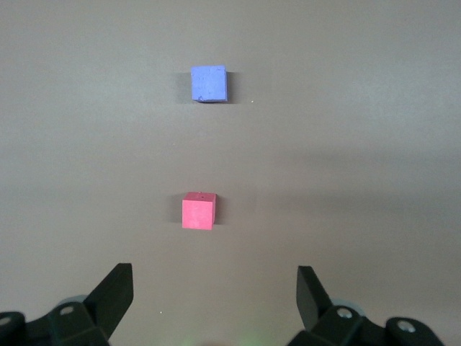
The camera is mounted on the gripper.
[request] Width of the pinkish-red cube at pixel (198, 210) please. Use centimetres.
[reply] 6.6 centimetres wide.
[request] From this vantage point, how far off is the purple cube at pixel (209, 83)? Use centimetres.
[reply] Somewhere near 50.5 centimetres.
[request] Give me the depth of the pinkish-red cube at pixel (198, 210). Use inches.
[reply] Estimated at 21.7 inches.
